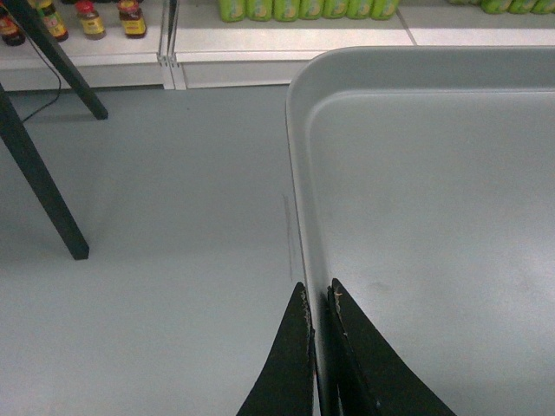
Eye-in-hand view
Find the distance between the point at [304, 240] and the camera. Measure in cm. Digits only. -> 10.2
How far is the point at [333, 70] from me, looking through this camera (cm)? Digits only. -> 14.9
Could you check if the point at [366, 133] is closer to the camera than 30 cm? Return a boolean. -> True
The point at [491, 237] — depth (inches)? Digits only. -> 4.4
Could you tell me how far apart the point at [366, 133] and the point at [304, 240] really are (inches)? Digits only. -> 2.3
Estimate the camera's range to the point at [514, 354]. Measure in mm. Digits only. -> 106
